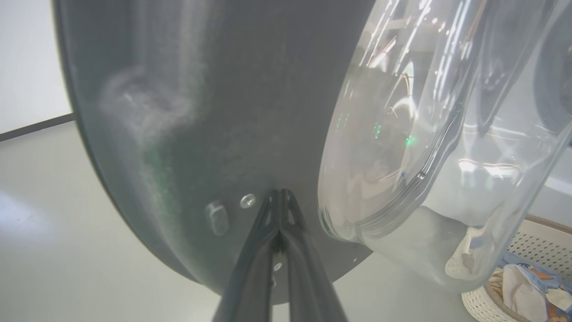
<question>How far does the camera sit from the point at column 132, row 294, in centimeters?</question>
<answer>Maybe 53.8 centimeters.</answer>
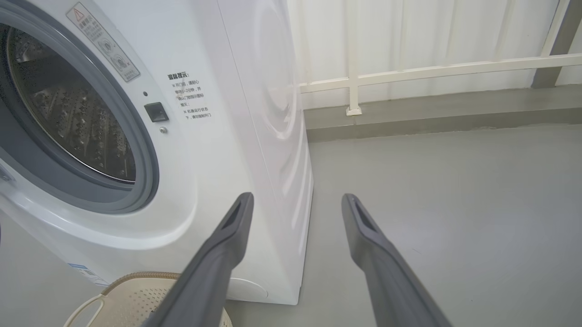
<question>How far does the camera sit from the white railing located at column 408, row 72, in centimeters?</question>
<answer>Maybe 102.0 centimeters.</answer>
